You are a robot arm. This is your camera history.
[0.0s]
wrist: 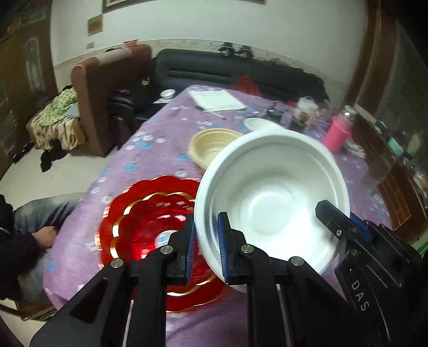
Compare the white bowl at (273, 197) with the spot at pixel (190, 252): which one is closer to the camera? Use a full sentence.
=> Depth-wise, of the white bowl at (273, 197) and the spot at pixel (190, 252), the nearer is the spot at pixel (190, 252).
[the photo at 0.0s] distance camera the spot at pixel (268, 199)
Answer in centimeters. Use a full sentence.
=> From where the picture was taken, the spot at pixel (268, 199) is about 15 cm away.
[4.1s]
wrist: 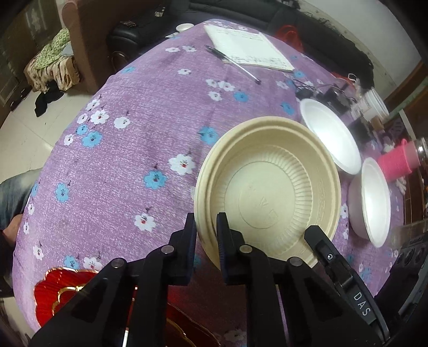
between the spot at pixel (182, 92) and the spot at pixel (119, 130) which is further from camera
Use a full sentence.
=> Of the two, the spot at pixel (182, 92) and the spot at pixel (119, 130), the farther is the spot at pixel (182, 92).
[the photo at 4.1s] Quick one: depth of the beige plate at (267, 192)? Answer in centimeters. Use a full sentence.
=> Measured from the camera, the beige plate at (267, 192) is 16 cm away.
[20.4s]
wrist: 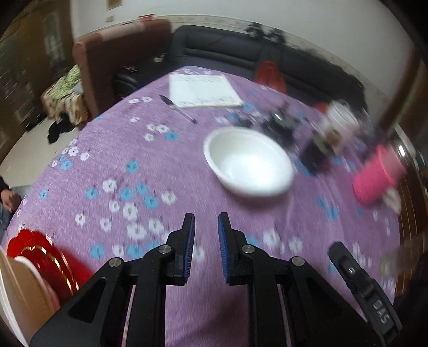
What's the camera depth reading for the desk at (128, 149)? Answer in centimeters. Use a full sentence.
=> The distance between the lens and the desk at (128, 149) is 26 cm.
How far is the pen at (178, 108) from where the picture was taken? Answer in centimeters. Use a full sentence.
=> The depth of the pen at (178, 108) is 34 cm.
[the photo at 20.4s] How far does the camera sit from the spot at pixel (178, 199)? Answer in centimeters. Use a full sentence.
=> The camera's distance to the spot at pixel (178, 199) comes out to 22 cm.
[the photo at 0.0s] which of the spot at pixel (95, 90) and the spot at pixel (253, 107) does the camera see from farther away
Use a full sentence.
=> For the spot at pixel (95, 90) versus the spot at pixel (253, 107), the deeper object is the spot at pixel (95, 90).
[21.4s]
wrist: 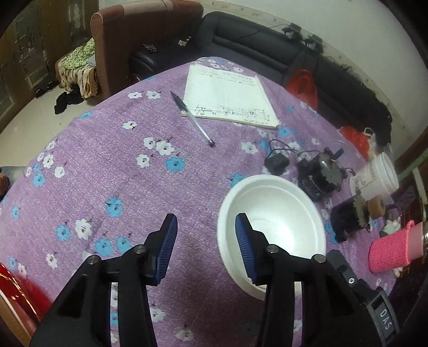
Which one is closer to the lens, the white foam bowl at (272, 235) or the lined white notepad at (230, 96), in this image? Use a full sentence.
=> Of the white foam bowl at (272, 235) and the lined white notepad at (230, 96), the camera is closer to the white foam bowl.
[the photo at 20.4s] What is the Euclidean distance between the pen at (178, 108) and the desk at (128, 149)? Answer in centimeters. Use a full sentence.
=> The desk at (128, 149) lies at a distance from the pen at (178, 108) of about 15 cm.
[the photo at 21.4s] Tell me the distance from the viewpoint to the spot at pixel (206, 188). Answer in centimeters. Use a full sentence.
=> From the lens, the spot at pixel (206, 188) is about 20 cm away.
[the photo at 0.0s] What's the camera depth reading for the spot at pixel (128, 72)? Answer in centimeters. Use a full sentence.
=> Relative to the camera, the spot at pixel (128, 72) sits at a depth of 117 cm.
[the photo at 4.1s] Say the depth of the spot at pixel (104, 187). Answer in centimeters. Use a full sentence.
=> Seen from the camera, the spot at pixel (104, 187) lies at a depth of 15 cm.
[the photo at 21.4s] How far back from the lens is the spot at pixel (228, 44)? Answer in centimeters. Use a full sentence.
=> From the lens, the spot at pixel (228, 44) is about 93 cm away.
